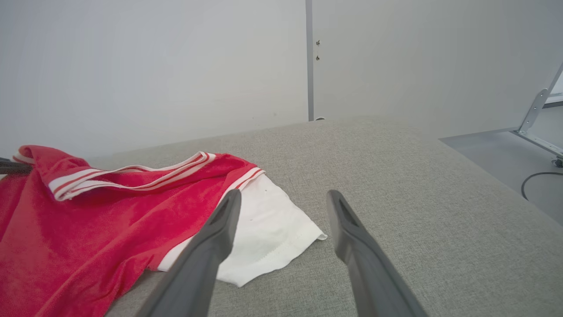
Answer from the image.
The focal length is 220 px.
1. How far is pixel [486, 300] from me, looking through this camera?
15.7 centimetres
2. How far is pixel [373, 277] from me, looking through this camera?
6.3 centimetres
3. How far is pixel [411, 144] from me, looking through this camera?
34.7 centimetres
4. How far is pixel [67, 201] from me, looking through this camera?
22.6 centimetres
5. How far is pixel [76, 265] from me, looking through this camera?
18.7 centimetres
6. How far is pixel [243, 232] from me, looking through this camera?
20.2 centimetres
